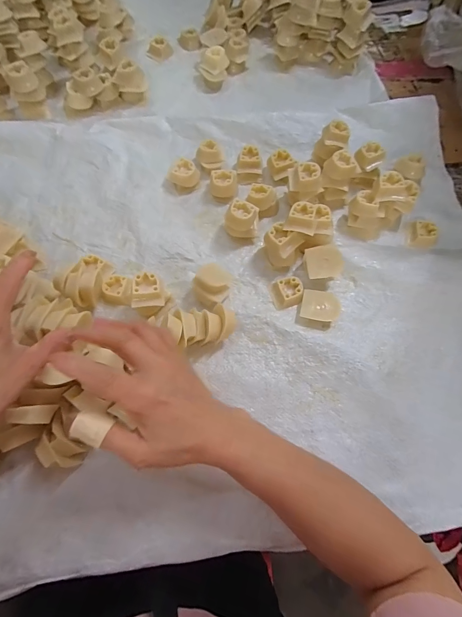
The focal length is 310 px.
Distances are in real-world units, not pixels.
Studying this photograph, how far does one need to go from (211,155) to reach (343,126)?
199 millimetres

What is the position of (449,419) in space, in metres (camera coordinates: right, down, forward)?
(0.246, 0.124, 0.343)

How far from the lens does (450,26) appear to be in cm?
43.9

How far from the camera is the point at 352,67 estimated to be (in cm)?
58.9

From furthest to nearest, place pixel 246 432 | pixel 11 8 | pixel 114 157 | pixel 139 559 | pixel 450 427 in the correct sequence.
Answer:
pixel 11 8, pixel 114 157, pixel 450 427, pixel 139 559, pixel 246 432

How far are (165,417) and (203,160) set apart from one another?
396mm

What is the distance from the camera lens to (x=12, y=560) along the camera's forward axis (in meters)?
0.295

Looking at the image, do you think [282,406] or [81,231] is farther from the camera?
[81,231]

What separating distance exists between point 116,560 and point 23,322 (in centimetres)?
24.5

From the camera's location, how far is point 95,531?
0.300 m

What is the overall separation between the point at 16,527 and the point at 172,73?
72.5 centimetres

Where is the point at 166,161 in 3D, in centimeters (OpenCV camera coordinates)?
(-10.2, -23.4, 48.7)

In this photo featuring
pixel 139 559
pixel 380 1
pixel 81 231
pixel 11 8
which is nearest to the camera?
pixel 139 559

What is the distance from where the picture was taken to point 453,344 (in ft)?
1.221

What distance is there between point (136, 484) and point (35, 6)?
0.814 meters

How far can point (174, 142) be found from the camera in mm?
499

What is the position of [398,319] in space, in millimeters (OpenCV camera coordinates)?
(213, 14, 388)

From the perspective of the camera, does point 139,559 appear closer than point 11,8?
Yes

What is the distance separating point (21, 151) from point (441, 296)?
0.654 m

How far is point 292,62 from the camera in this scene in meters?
0.584

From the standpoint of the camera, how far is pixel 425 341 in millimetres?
375

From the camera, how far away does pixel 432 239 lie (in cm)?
42.7

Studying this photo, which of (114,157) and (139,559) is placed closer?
(139,559)
